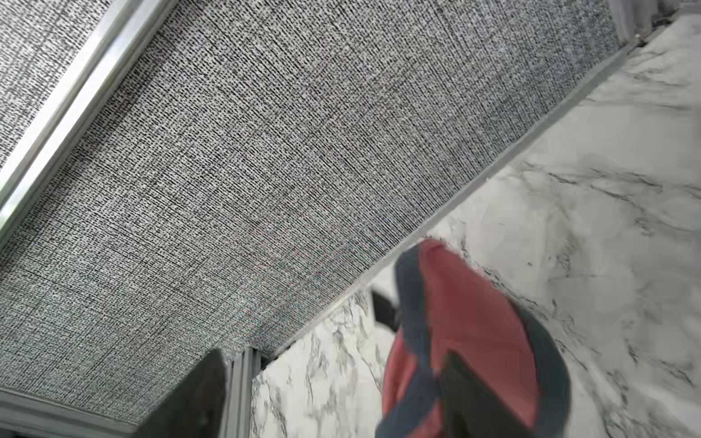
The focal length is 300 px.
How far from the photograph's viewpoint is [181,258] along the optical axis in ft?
1.393

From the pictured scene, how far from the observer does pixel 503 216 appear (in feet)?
1.132

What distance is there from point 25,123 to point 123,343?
0.339m

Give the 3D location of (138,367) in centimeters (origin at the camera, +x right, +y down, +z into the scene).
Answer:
(-36.2, 23.6, 51.3)

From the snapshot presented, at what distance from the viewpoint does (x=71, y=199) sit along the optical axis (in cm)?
34.8

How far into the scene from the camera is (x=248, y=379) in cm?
49.8

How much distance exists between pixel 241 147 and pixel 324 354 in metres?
0.279

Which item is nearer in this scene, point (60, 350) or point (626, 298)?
point (626, 298)

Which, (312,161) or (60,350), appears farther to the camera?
(60,350)

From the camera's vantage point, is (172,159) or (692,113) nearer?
(692,113)

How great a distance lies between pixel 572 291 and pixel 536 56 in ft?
0.888

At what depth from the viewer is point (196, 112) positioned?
0.331m

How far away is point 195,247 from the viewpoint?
1.380ft

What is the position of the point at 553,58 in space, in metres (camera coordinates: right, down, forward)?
(0.254, -0.189, 0.379)

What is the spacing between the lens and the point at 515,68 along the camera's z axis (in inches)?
14.84

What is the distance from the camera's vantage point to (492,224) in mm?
349

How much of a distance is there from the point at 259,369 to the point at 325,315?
172 millimetres
